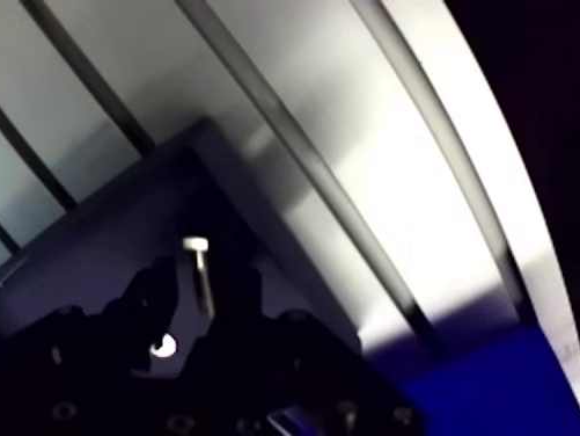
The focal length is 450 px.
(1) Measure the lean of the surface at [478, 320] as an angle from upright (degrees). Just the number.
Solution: 90
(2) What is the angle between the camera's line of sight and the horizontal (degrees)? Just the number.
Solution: 62
